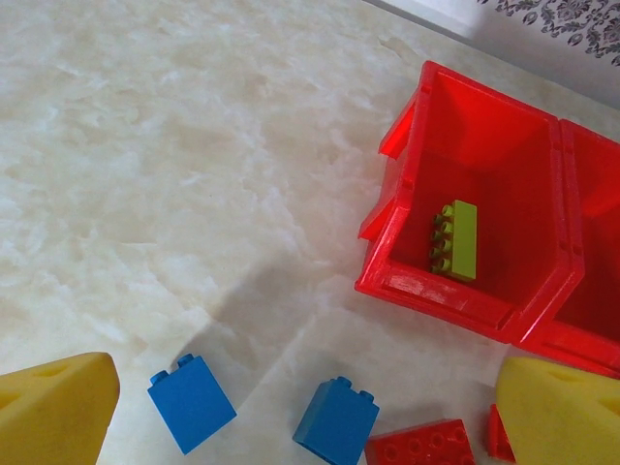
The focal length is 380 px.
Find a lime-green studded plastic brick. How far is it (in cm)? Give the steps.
Location: (452, 252)
Opposite edges: (432, 240), (476, 240)
Size in pixels = 476 - 432 = 44 px
True size ≈ 3.3 cm
Depth = focal length · true size / size in pixels = 380 · 3.3 / 44 = 28.5 cm
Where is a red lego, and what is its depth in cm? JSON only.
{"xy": [440, 443], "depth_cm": 23.2}
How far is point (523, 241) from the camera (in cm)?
27.8
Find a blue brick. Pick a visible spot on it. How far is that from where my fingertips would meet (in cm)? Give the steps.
Where the fingertips would meet: pixel (306, 374), depth ≈ 9.4 cm
Blue brick: pixel (192, 404), depth ≈ 20.0 cm
Forward = object depth - fingertip depth = 20.0 - 9.4 = 10.6 cm
Right of the fingertips ≈ -6.0 cm
Down from the fingertips ≈ 5.5 cm
Distance = √(forward² + right² + down²) = √(10.6² + (-6.0)² + 5.5²) = 13.4 cm
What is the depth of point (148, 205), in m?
0.274
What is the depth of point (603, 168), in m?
0.321
